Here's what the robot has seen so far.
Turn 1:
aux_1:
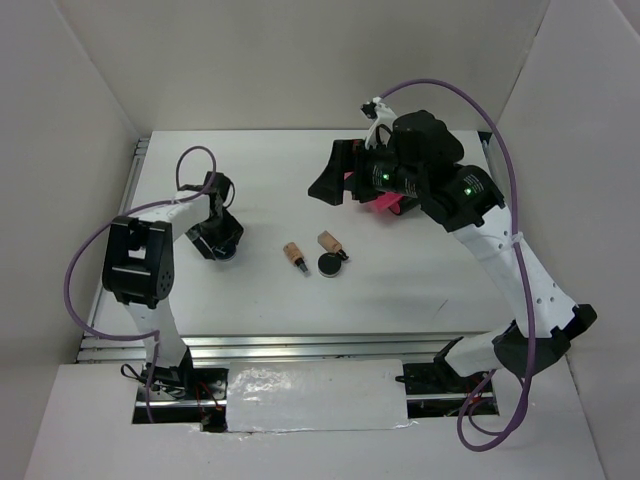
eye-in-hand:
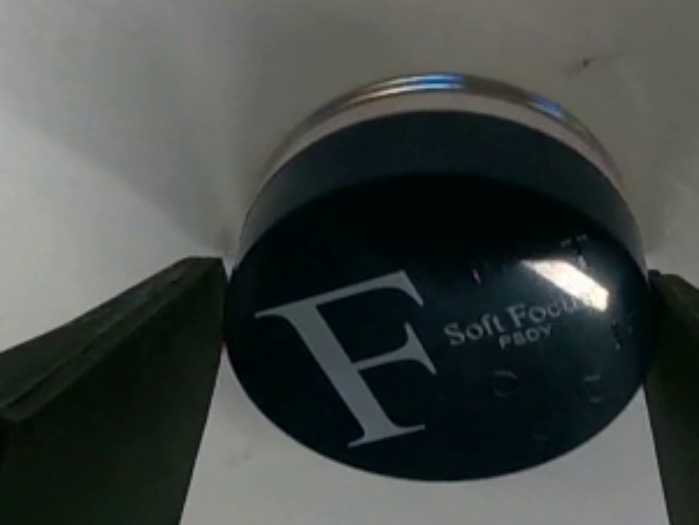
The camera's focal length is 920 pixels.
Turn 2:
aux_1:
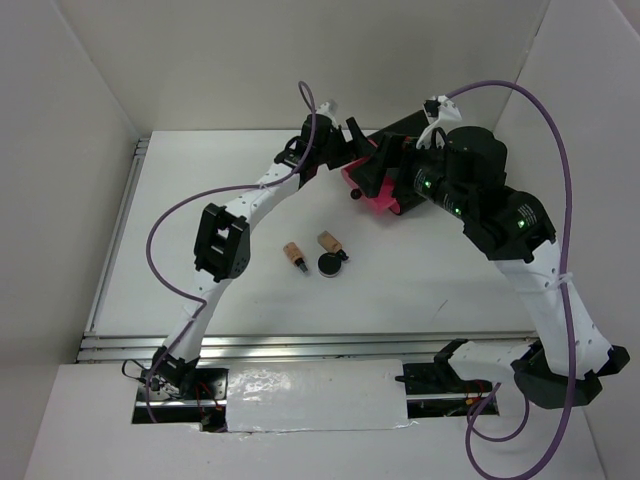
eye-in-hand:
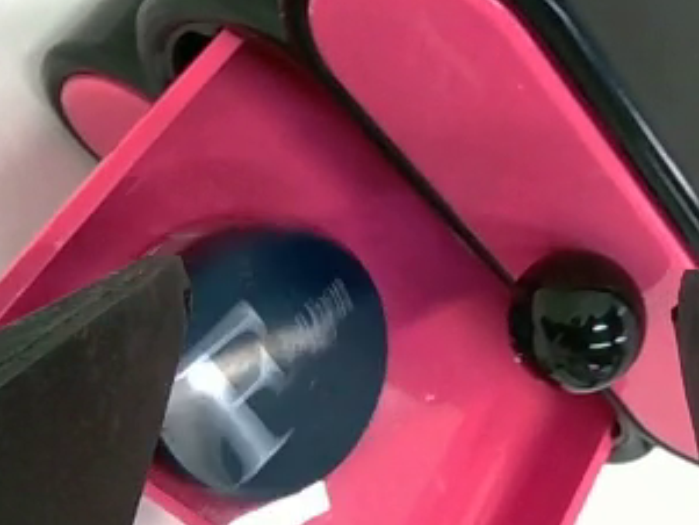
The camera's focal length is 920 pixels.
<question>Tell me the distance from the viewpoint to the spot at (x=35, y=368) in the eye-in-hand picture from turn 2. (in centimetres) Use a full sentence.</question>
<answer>Relative to the camera, the spot at (x=35, y=368) in the eye-in-hand picture from turn 2 sits at a depth of 11 centimeters.</answer>
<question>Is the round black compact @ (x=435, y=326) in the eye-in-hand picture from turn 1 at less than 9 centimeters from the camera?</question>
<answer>No.</answer>
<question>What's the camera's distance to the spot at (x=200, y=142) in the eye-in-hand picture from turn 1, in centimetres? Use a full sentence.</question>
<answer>The camera is separated from the spot at (x=200, y=142) in the eye-in-hand picture from turn 1 by 15 centimeters.</answer>
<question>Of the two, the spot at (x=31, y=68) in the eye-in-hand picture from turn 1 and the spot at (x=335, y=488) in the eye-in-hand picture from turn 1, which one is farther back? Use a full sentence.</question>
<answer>From the camera's viewpoint, the farther of the spot at (x=31, y=68) in the eye-in-hand picture from turn 1 and the spot at (x=335, y=488) in the eye-in-hand picture from turn 1 is the spot at (x=335, y=488) in the eye-in-hand picture from turn 1.</answer>
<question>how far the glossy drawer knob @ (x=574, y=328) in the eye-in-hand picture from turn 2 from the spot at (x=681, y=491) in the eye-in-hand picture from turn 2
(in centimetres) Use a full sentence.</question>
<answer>The distance separating the glossy drawer knob @ (x=574, y=328) in the eye-in-hand picture from turn 2 and the spot at (x=681, y=491) in the eye-in-hand picture from turn 2 is roughly 34 centimeters.</answer>
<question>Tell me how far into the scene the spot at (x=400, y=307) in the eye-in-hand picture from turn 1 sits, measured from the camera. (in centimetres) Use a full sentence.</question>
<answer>Relative to the camera, the spot at (x=400, y=307) in the eye-in-hand picture from turn 1 sits at a depth of 13 centimeters.</answer>
